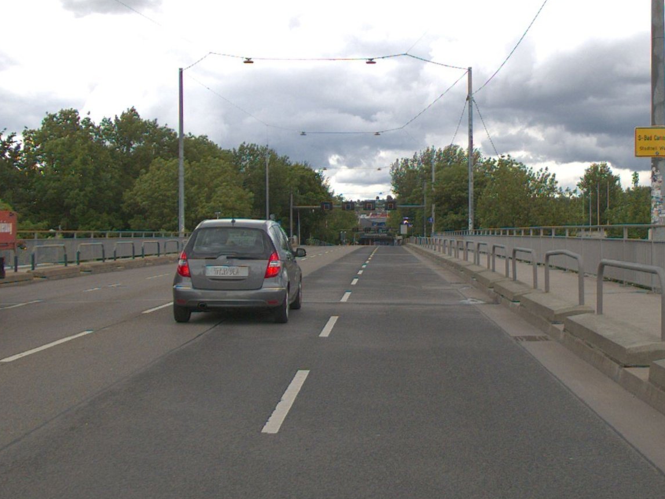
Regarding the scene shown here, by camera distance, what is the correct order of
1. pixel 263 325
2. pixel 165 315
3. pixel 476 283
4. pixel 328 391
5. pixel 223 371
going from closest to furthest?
pixel 328 391, pixel 223 371, pixel 263 325, pixel 165 315, pixel 476 283

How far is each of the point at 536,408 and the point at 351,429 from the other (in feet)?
5.68

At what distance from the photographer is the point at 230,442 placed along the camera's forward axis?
6.55 m

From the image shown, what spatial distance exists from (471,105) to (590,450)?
192 ft

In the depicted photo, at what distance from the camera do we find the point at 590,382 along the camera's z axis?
8984 millimetres

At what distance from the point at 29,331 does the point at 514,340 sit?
671 cm

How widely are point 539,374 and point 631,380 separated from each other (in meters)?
0.97

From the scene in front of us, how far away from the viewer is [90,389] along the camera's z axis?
862 cm

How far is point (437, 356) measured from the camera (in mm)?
10777

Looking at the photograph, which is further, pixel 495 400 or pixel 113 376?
pixel 113 376

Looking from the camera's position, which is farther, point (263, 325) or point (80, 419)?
point (263, 325)

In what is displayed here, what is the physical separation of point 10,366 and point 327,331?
15.2ft

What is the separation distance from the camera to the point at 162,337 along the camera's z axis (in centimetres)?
1250

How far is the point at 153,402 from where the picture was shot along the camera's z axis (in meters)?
8.01

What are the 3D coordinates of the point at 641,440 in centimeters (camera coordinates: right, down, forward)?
(223, 132, 663)

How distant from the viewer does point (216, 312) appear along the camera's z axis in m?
14.0

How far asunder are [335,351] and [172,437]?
4.80 metres

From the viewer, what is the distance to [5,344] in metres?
12.1

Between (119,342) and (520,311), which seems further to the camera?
(520,311)

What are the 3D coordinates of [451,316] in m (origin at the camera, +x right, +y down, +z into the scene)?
(2.00, 1.08, 15.69)

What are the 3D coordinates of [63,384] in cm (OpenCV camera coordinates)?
(-246, 118, 888)

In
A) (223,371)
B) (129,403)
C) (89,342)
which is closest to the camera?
(129,403)

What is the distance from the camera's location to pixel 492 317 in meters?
15.4
